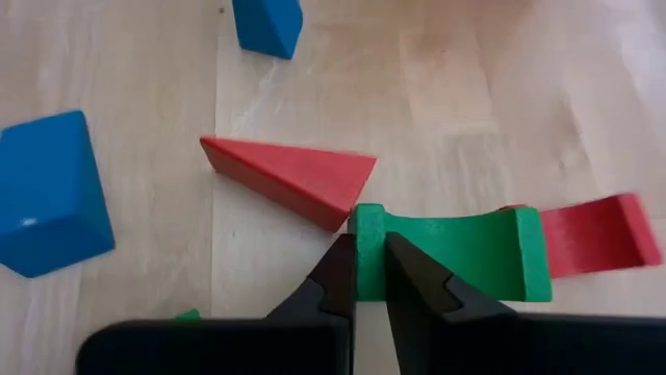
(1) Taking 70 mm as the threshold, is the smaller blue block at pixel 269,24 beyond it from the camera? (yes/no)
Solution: Yes
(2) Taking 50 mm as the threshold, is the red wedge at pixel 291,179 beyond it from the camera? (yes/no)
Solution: Yes
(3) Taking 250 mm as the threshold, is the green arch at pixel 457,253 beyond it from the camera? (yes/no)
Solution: No
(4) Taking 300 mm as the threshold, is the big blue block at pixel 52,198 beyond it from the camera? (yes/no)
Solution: No
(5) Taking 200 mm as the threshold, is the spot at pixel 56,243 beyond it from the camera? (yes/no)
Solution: No
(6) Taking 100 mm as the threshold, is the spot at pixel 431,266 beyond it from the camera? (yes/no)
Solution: No
